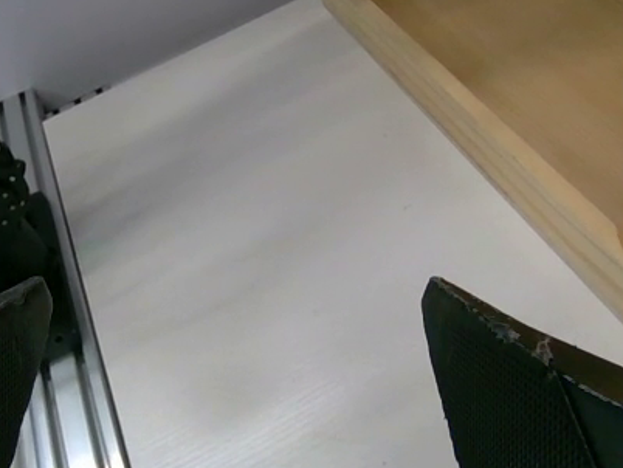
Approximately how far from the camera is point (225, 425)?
0.42 metres

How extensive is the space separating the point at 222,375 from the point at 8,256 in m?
0.20

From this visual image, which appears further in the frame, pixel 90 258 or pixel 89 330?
pixel 90 258

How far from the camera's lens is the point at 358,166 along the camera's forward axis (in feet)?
1.77

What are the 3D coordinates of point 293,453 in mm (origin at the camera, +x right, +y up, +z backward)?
(-12, -142, -400)

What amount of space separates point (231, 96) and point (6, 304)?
541mm

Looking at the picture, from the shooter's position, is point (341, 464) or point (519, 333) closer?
point (519, 333)

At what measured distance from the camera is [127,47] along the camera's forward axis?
2.459 feet

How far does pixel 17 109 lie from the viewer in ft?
2.31

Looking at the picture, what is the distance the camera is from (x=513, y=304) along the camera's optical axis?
1.430 feet

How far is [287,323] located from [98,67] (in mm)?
478

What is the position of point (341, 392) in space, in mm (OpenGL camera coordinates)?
(19, -107, -419)

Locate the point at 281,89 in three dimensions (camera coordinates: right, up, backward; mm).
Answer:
(-32, 151, -628)

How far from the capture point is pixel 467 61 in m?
0.59

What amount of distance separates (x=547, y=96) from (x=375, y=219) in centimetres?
19.1

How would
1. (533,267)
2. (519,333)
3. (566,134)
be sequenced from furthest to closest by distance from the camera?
(566,134)
(533,267)
(519,333)

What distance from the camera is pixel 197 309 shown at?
48.0cm

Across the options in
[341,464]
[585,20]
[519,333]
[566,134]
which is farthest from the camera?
[585,20]

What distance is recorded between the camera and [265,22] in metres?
0.71

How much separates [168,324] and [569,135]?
0.36 metres

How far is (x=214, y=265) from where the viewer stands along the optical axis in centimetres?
50.3

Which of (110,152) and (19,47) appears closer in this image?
(110,152)

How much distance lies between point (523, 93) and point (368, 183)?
163mm
